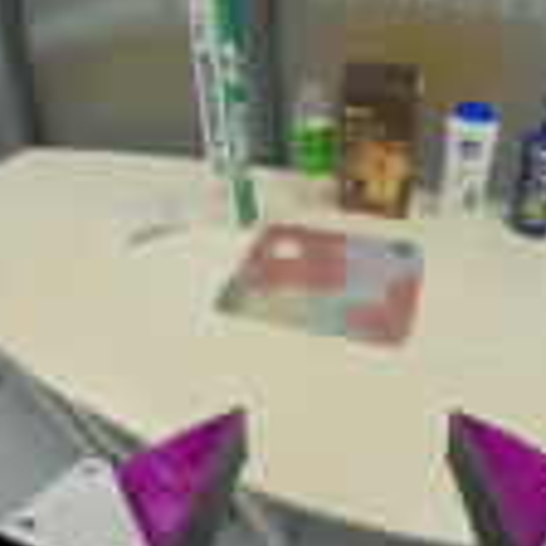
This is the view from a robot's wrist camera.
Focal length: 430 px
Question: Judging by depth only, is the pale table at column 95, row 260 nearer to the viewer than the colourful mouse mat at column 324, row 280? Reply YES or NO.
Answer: NO

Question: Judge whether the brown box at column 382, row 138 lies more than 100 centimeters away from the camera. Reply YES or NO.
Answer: NO

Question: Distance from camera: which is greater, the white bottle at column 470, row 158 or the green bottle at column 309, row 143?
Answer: The green bottle

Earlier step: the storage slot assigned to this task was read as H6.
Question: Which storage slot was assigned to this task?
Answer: Slot H6

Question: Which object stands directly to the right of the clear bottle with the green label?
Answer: A brown box stands directly to its right.

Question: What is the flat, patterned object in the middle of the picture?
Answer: It is a colourful mat with rounded corners, like a mouse mat.

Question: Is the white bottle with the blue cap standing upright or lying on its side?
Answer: Standing upright

